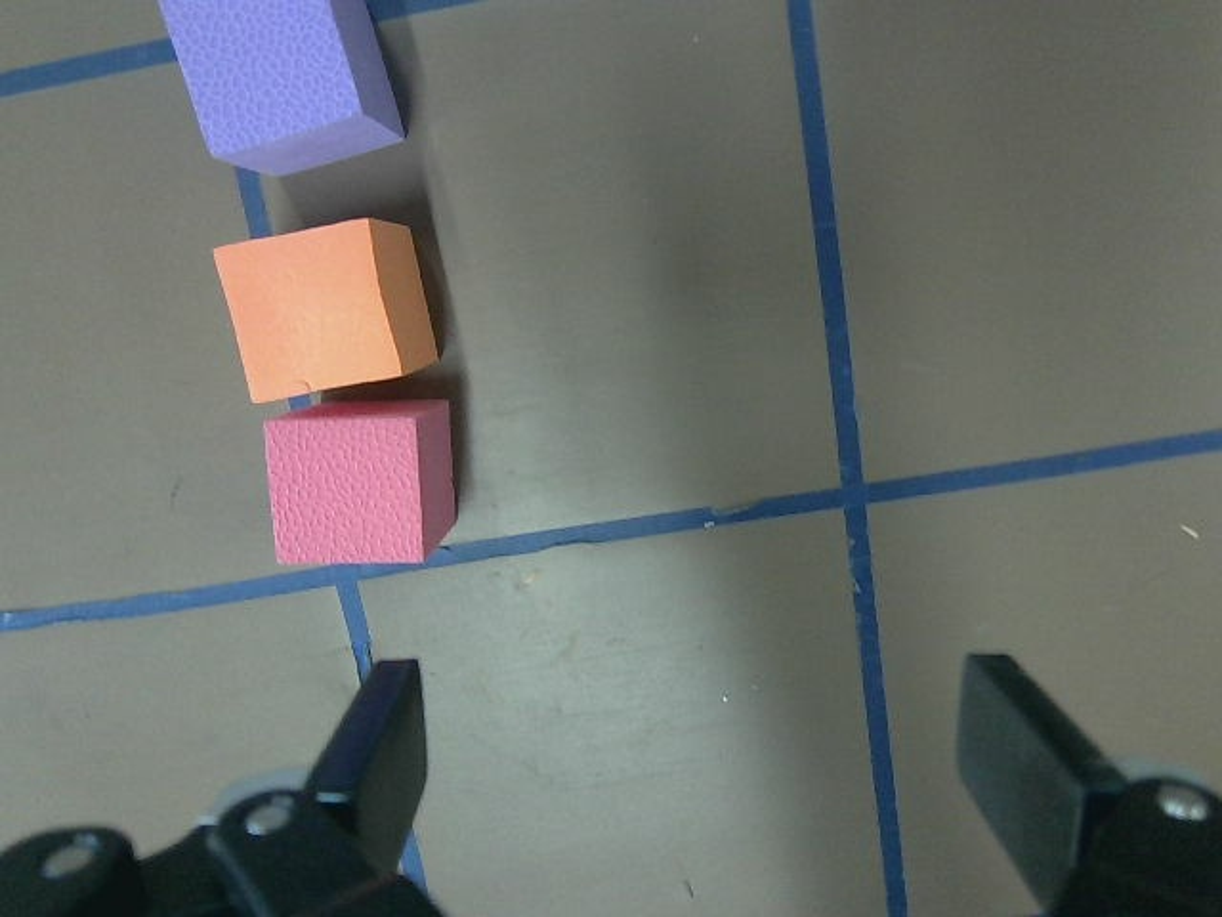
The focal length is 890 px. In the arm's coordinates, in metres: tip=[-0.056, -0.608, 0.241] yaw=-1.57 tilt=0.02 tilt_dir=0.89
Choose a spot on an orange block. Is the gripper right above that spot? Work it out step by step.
Orange block: at (329, 310)
Spot straight below the gripper: (675, 436)
Gap right in the image: about -0.130 m
Gap up in the image: about 0.060 m
Image right, in the arm's axes = (cos(yaw), sin(yaw)) = (cos(-1.57), sin(-1.57)) = (0.001, -1.000)
Image up, in the arm's axes = (-sin(yaw), cos(yaw)) = (1.000, 0.001)
Move = gap right * image right + gap up * image up = -0.130 * (0.001, -1.000) + 0.060 * (1.000, 0.001) = (0.060, 0.130) m
Target = tip + move = (-0.056, -0.608) + (0.060, 0.130) = (0.004, -0.478) m
Length of the move = sqrt(0.060^2 + 0.130^2) = 0.143 m
Lined up (within 0.02 m)? 0.143 >= 0.02, so no
